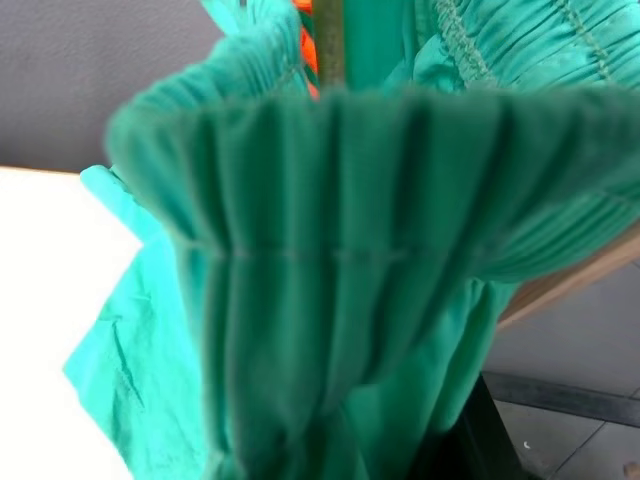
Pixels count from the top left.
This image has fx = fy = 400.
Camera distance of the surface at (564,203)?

6.0 cm

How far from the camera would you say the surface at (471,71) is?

10.9 cm

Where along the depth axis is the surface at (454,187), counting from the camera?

5.4 cm

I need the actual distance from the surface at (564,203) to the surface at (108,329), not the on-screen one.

13.1 cm

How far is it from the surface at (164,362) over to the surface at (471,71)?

12.7 cm

